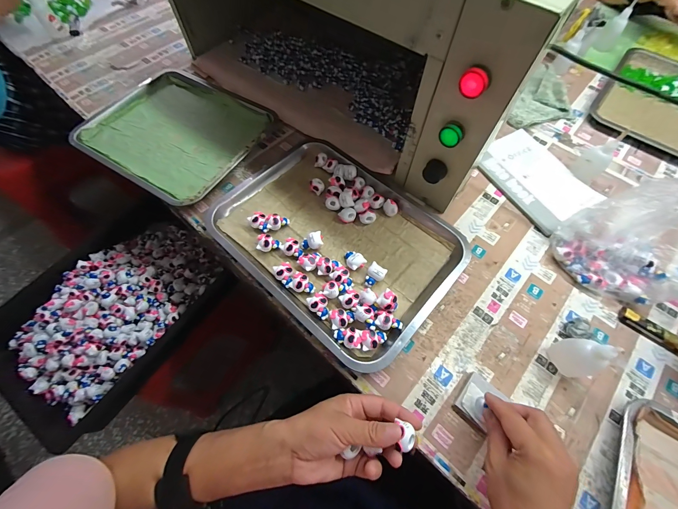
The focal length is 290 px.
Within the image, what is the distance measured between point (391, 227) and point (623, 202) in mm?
316

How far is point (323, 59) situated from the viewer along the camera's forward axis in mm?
600

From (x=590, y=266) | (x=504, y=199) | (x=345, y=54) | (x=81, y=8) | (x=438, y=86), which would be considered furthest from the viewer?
(x=81, y=8)

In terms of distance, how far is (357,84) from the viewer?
1.932 feet

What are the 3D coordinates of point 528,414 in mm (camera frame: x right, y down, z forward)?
(194, 163, 295)

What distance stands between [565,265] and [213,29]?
81.5cm

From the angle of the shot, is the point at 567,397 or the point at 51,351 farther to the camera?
the point at 51,351

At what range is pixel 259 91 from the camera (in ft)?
2.004

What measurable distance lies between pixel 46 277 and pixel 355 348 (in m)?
0.665

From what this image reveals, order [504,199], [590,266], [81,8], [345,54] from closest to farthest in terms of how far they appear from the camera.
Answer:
[590,266], [504,199], [345,54], [81,8]

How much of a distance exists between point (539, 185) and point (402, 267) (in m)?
0.297

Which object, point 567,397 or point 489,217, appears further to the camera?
point 489,217

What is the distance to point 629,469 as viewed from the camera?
313 millimetres

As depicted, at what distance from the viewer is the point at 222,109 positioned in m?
0.574

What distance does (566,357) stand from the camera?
0.366 meters

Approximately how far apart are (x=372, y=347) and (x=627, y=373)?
33.6cm

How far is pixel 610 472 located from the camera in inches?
12.81

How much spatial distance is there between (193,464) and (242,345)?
24.23 inches

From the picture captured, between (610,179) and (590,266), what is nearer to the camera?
(590,266)

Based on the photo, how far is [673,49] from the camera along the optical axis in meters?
0.658

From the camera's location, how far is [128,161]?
50.5cm

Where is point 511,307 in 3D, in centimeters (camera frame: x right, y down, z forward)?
(24.7, 7.6, 41.5)

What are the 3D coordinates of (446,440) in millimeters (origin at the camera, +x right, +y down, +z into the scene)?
(126, 217, 339)
